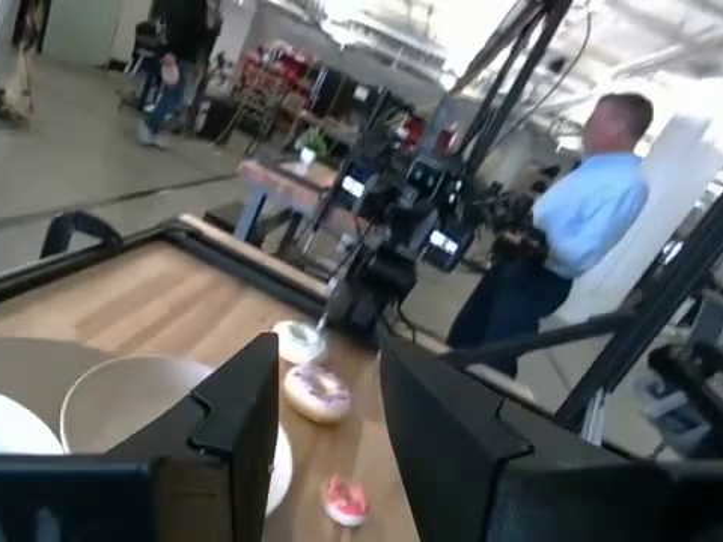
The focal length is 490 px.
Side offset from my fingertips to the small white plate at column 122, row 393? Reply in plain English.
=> The side offset from the fingertips to the small white plate at column 122, row 393 works out to 17 centimetres left.
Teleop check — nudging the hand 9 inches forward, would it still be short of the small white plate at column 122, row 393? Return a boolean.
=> True
